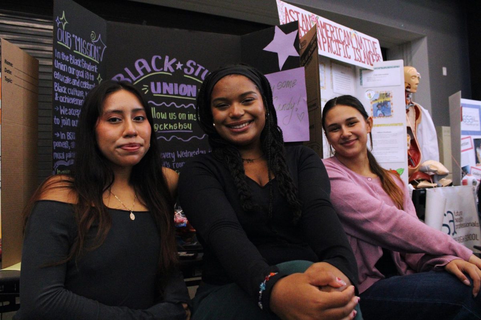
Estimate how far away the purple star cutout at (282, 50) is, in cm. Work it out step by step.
Endpoints: (279, 27), (279, 69)
Actual span ≈ 26.8 cm
Span in the image = 69 - 27 = 42 px
Focal length ≈ 350 px
Depth = focal length × actual span / span in the image = 350 × 26.8 / 42 = 223.3 cm
